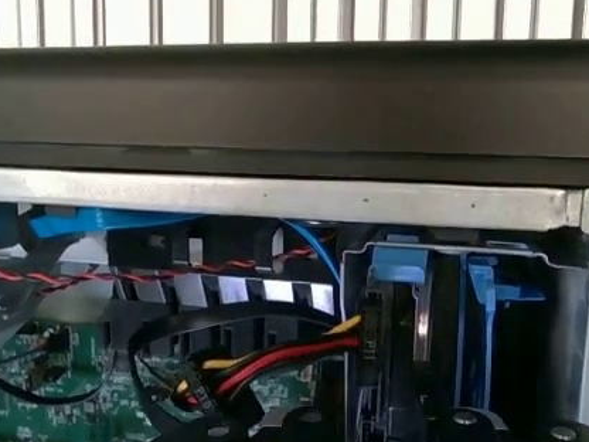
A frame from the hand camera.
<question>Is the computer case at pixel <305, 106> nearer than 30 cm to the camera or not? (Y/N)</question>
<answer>Y</answer>
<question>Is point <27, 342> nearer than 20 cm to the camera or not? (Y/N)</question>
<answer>N</answer>
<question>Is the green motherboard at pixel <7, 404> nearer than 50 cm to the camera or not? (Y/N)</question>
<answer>Y</answer>
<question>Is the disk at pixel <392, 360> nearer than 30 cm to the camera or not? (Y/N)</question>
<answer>Y</answer>
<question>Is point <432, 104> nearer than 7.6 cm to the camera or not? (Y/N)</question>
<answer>N</answer>
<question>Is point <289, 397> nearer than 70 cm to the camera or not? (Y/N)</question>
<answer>Y</answer>
